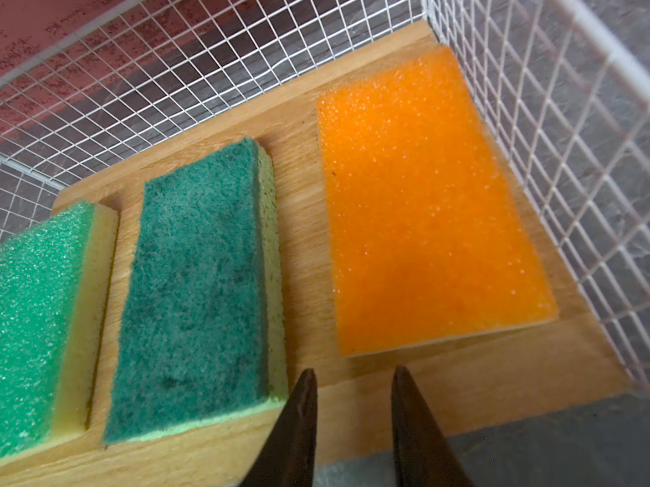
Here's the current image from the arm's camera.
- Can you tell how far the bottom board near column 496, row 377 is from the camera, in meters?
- 0.101m
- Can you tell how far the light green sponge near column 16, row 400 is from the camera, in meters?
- 0.137m
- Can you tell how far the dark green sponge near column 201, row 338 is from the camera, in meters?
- 0.116m
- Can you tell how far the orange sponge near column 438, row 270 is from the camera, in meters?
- 0.101m
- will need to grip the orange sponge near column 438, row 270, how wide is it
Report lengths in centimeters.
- 6.6cm
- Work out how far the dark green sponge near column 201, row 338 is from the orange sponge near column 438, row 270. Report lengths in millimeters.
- 91mm
